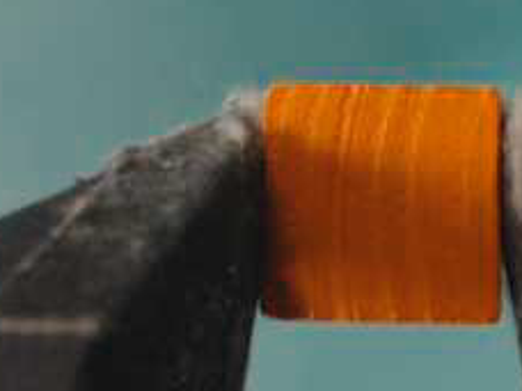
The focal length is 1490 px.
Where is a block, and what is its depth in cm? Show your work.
Pixel: (381, 204)
Edge pixels: (382, 85), (382, 323)
Apparent size = 323 - 85 = 238 px
True size ≈ 2.2 cm
Depth = focal length * true size / apparent size = 1490 * 2.2 / 238 = 13.8 cm
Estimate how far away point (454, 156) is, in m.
0.138
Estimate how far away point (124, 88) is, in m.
0.299
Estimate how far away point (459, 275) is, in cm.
13.8
